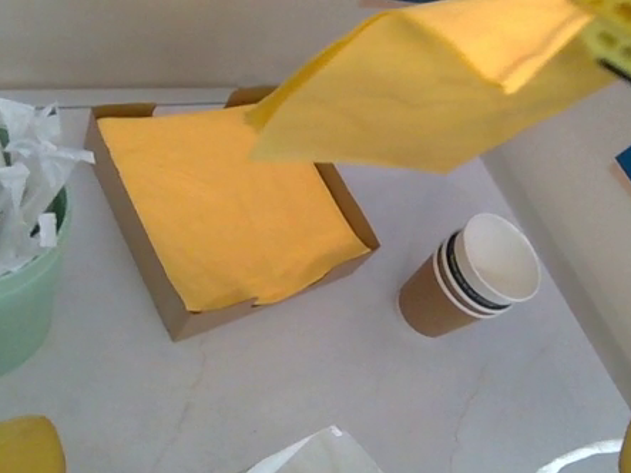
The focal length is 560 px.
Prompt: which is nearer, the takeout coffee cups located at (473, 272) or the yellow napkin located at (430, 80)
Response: yellow napkin

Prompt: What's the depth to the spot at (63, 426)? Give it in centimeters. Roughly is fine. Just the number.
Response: 40

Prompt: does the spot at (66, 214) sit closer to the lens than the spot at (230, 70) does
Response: Yes.

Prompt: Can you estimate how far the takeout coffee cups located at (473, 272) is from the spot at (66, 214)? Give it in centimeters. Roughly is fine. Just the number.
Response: 32

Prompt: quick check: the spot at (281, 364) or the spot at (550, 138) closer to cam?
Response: spot at (281, 364)

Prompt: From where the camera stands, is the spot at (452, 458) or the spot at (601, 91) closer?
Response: spot at (452, 458)

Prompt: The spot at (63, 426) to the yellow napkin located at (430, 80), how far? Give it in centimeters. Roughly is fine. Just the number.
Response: 34

